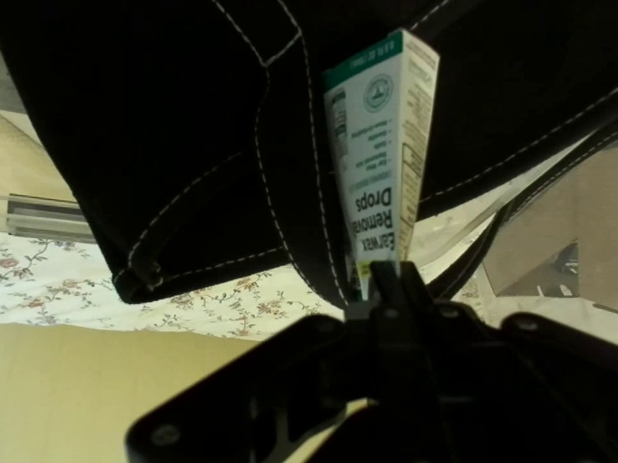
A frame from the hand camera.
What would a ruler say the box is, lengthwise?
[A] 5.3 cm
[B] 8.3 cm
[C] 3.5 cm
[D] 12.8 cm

[B]

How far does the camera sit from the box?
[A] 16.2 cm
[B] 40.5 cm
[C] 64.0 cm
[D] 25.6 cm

[A]

